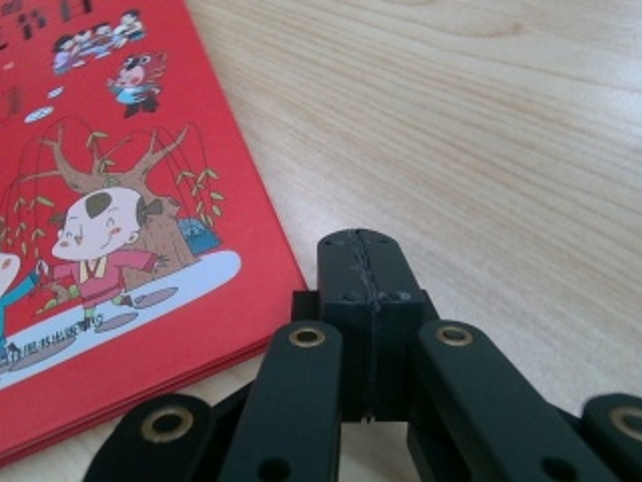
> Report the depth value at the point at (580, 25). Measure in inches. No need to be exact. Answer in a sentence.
It's roughly 6 inches from the lens.
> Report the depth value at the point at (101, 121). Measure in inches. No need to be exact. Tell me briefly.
About 5 inches from the camera.
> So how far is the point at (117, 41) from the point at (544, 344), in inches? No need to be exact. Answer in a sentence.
That's roughly 7 inches.
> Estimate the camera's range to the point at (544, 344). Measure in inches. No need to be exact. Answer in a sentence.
Its depth is about 4 inches.
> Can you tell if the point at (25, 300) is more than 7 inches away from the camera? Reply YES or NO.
NO.
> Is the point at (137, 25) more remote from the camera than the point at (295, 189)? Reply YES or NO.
YES.
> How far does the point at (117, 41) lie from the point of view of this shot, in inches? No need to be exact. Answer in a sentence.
Its depth is about 6 inches.
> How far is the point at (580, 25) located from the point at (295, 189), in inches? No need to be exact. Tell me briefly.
4 inches or so.
